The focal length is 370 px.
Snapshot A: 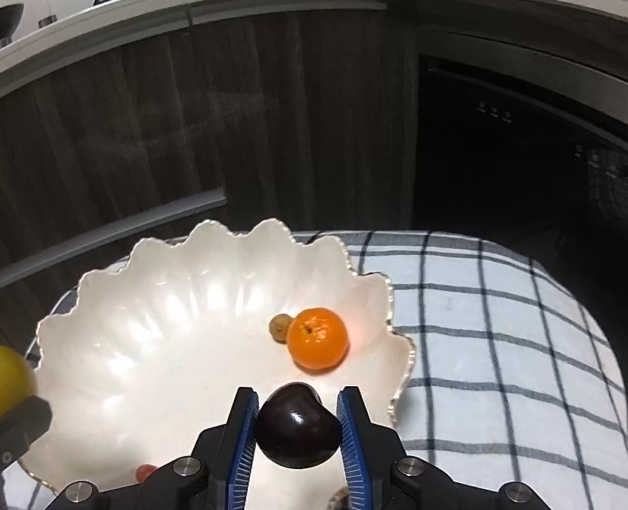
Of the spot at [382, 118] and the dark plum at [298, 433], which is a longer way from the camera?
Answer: spot at [382, 118]
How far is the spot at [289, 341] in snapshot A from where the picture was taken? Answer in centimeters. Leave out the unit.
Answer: 26.6
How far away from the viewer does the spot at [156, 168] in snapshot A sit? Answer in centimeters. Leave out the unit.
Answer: 59.0
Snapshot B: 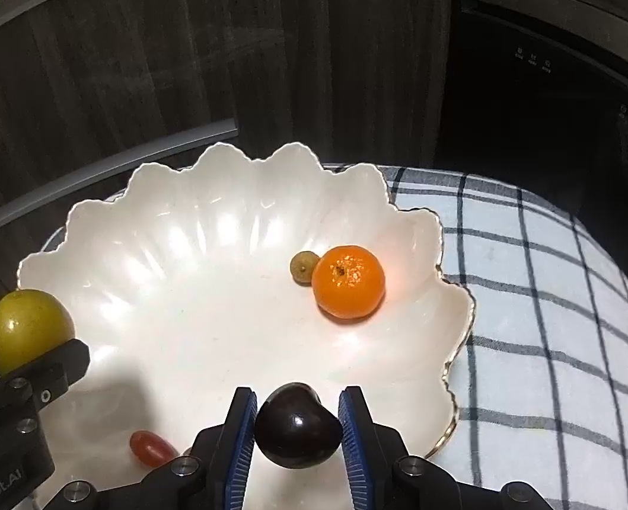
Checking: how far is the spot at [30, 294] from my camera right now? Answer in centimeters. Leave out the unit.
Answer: 12.8
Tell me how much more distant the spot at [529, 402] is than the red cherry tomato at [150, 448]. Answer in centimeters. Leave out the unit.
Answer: 2.8
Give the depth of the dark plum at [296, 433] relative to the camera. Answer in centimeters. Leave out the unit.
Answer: 9.1
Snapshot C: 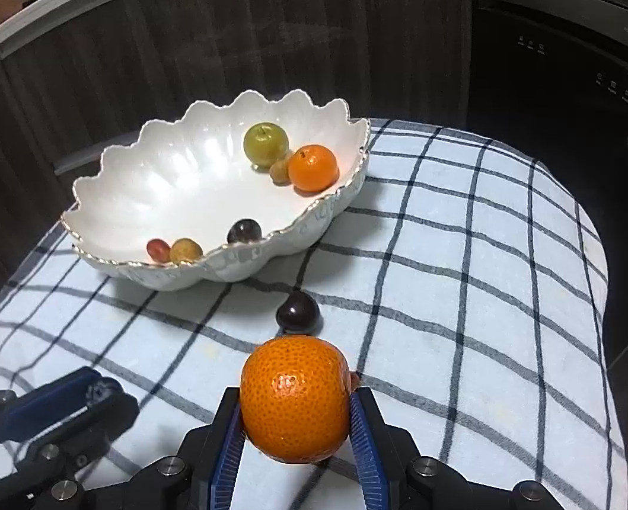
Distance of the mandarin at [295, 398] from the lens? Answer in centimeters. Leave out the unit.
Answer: 9.9
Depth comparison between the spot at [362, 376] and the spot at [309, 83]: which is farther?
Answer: spot at [309, 83]
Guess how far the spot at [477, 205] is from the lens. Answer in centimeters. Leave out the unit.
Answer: 31.1
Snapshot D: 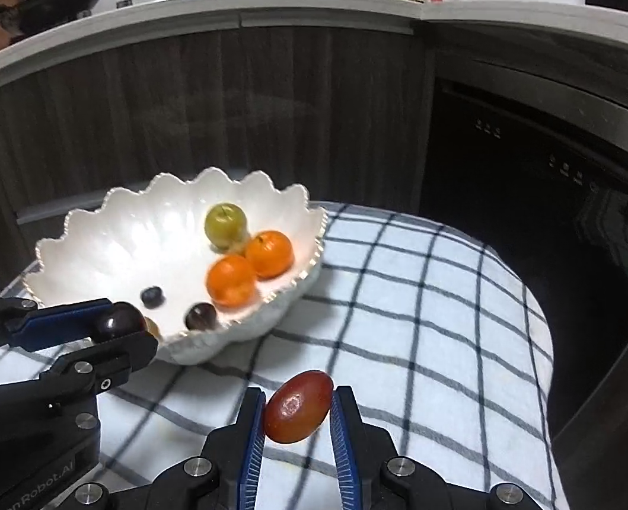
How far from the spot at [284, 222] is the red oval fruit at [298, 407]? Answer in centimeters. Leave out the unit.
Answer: 28.7
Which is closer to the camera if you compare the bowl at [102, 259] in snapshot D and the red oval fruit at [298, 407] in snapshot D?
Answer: red oval fruit
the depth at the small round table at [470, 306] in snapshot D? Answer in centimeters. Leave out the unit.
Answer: 32.2
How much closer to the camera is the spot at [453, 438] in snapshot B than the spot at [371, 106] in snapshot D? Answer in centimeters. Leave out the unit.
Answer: 57.0
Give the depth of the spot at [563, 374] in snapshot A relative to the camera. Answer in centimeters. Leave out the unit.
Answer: 24.2
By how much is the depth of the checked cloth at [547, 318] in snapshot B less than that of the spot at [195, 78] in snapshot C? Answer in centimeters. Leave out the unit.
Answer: 43.4
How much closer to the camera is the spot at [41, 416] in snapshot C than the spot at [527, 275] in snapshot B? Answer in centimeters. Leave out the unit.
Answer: 14.9
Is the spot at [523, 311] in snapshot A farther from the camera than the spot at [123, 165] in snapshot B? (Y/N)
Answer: N.
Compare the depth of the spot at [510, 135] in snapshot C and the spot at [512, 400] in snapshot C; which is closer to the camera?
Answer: spot at [512, 400] in snapshot C
